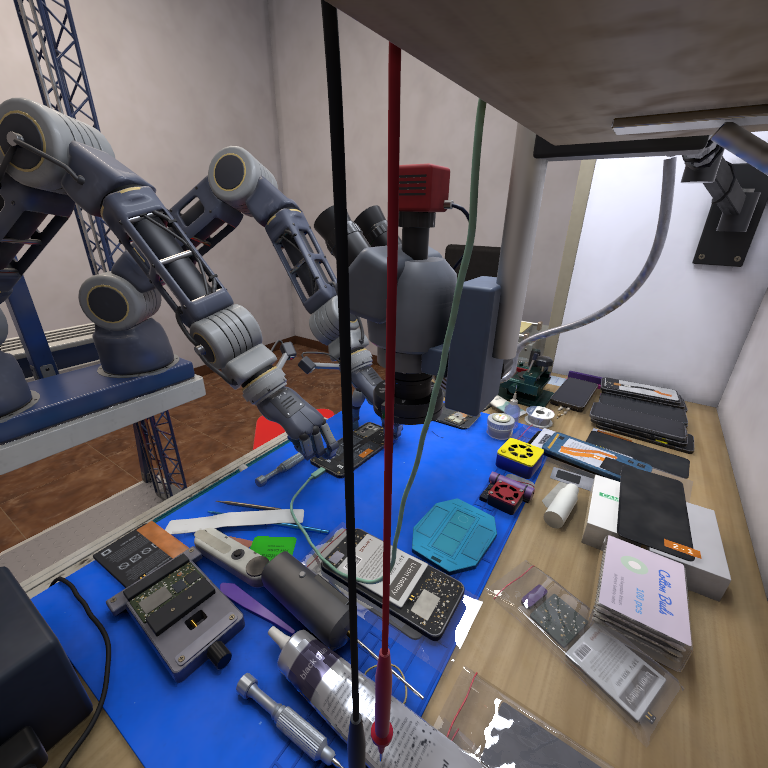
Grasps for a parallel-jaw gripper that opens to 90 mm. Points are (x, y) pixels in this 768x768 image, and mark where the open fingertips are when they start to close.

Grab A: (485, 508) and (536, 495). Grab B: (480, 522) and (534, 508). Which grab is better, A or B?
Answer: A

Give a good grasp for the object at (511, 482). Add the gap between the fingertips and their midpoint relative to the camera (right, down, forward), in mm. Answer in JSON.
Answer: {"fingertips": [[479, 487], [528, 507]], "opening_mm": 75, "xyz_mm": [176, 167, 568]}

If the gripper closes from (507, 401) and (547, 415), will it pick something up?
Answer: No

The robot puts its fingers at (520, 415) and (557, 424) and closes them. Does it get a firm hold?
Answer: Yes

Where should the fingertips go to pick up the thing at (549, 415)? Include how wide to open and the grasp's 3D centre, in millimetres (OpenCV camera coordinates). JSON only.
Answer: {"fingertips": [[520, 415], [558, 423]], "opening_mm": 73, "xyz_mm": [316, 73, 784]}

